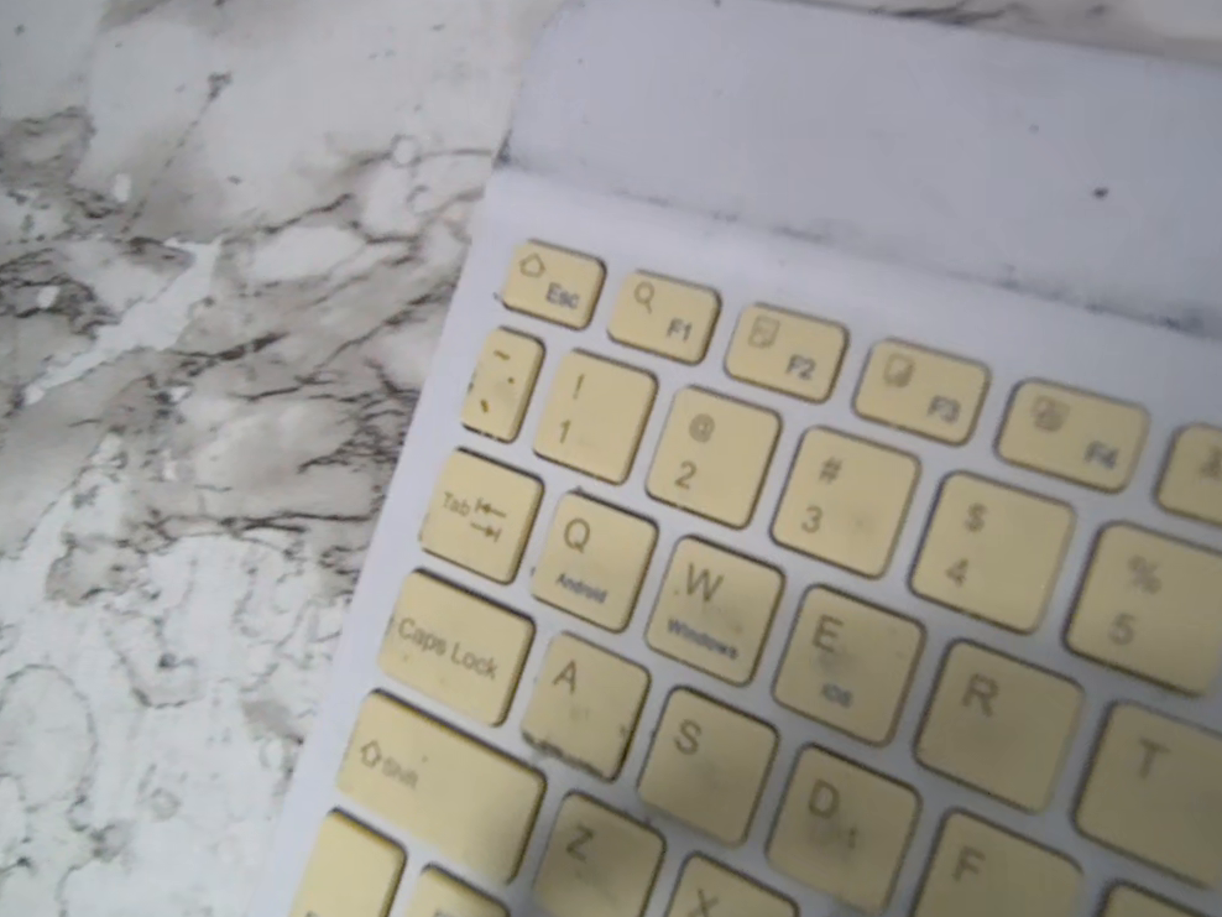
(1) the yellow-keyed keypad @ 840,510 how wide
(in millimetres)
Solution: approximately 13 mm
